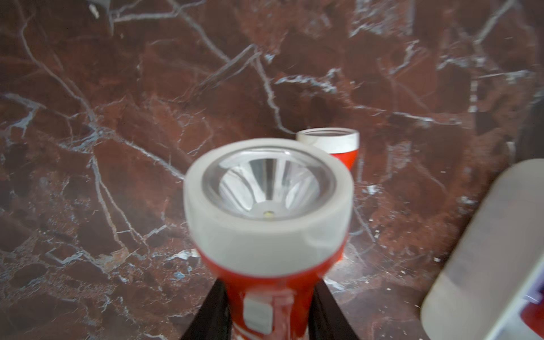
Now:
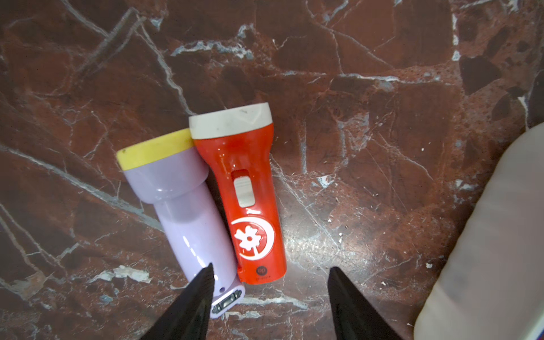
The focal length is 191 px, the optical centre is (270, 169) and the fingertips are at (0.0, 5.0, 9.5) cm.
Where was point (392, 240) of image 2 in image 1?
[414, 238]
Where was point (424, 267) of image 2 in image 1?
[433, 260]
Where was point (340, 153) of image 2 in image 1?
[386, 169]
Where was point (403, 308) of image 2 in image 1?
[414, 292]
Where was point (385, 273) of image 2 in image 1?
[405, 264]
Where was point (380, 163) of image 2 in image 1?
[413, 179]
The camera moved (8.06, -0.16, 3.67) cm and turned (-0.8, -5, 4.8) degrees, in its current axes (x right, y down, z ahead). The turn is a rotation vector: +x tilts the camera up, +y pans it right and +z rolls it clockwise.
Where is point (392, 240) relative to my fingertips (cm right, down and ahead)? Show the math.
In image 1: (414, 238)
Lens distortion: small
With the camera's turn undone = (414, 238) rotated by (0.8, 5, -4.8) degrees = (447, 226)
Parallax in x = 447 − 392 = 55 px
Pixels from centre = 447 − 270 = 177 px
Depth = (focal length × move right − pixels from centre × move ahead) / parallax = (191 × 8.06 − 177 × 3.67) / 55 = (1539.46 − 649.59) / 55 = 889.87 / 55 = 16.2 cm
Right of the camera ≈ 10.4 cm
Down from the camera ≈ 5.7 cm
Offset = (right, down, depth) − fingertips = (10.4, 5.7, 16.2) − (0.0, 5.0, 9.5) = (10.4, 0.7, 6.7) cm
Between the fingers? no
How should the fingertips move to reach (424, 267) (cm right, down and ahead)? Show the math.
In image 1: (433, 260)
Lens distortion: small
With the camera's turn undone = (433, 260) rotated by (0.8, 5, -4.8) degrees = (471, 249)
Parallax in x = 471 − 424 = 47 px
Pixels from centre = 471 − 270 = 201 px
Depth = (focal length × move right − pixels from centre × move ahead) / parallax = (191 × 8.06 − 201 × 3.67) / 47 = (1539.46 − 737.67) / 47 = 801.79 / 47 = 17.1 cm
Right of the camera ≈ 13.9 cm
Down from the camera ≈ 8.3 cm
Offset = (right, down, depth) − fingertips = (13.9, 8.3, 17.1) − (0.0, 5.0, 9.5) = (13.9, 3.3, 7.6) cm
Between the fingers? no
